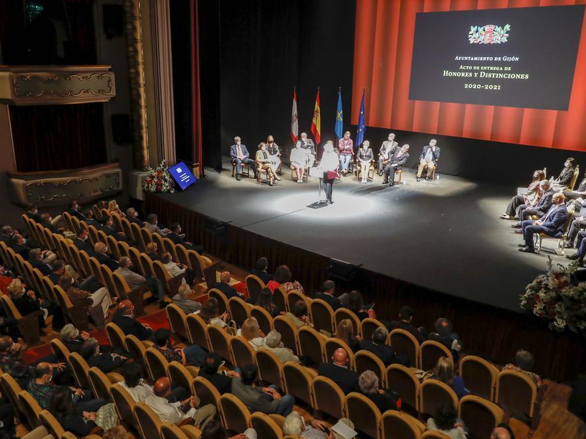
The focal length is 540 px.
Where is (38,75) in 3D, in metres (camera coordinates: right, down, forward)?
(-4.55, -2.59, 9.35)

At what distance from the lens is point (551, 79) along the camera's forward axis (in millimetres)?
10782

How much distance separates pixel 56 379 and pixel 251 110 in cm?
1127

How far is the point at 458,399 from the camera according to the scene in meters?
4.57

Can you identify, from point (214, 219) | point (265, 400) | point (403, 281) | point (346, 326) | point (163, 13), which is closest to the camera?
point (265, 400)

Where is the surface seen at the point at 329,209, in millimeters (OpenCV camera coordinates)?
(655, -191, 9979)

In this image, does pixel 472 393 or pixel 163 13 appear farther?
pixel 163 13

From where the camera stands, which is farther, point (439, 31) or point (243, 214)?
point (439, 31)

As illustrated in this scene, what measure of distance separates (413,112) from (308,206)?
4479 mm

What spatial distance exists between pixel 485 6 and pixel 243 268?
742 centimetres

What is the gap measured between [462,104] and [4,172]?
965 cm

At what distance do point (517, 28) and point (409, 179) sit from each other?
3671mm

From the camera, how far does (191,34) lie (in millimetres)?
11281

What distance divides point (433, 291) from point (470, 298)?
1.41ft

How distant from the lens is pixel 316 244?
26.5 ft

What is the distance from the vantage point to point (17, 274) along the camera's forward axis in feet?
24.3

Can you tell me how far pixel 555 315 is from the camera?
19.1 ft

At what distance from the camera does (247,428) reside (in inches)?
158

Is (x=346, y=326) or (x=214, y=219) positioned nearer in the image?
(x=346, y=326)

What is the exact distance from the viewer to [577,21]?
10.3m

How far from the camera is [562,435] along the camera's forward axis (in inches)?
200

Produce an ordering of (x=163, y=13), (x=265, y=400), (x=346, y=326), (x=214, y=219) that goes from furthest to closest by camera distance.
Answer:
1. (x=163, y=13)
2. (x=214, y=219)
3. (x=346, y=326)
4. (x=265, y=400)

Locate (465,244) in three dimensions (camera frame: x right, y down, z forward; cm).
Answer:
(257, 37, 830)
